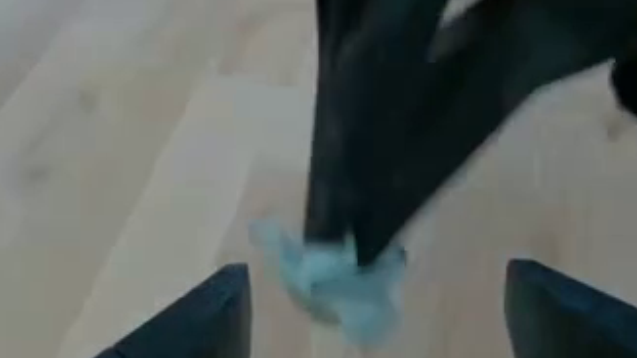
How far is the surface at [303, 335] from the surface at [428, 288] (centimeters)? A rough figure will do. 5
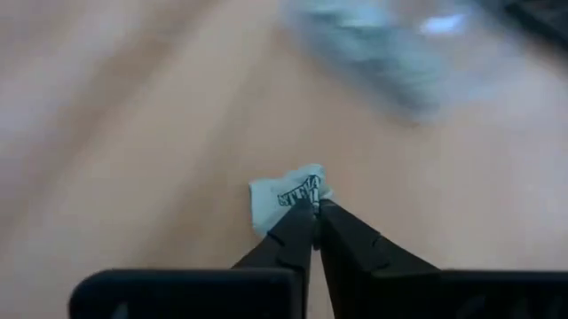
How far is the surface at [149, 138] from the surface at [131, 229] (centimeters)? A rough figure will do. 4
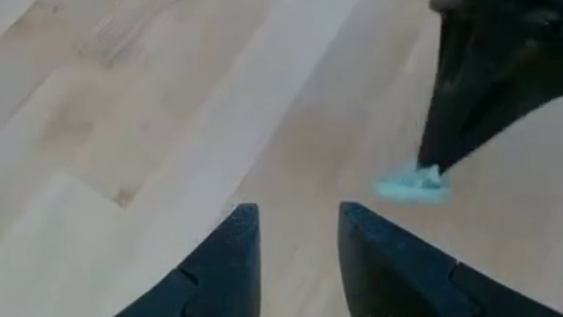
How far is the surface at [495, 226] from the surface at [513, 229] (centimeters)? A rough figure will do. 1
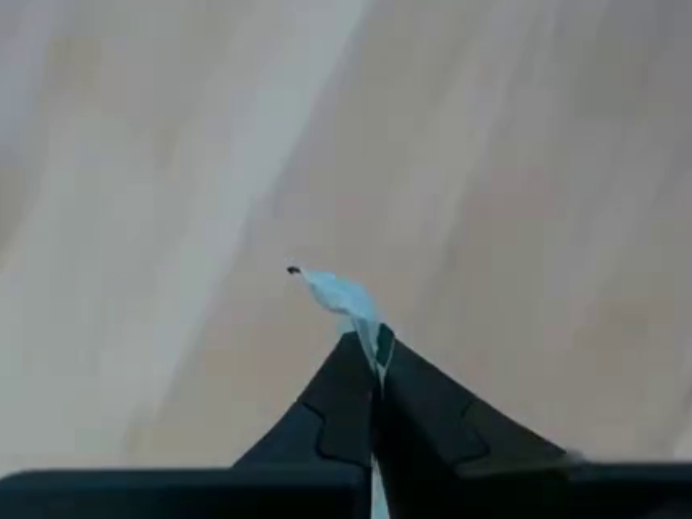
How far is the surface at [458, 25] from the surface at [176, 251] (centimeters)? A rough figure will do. 15
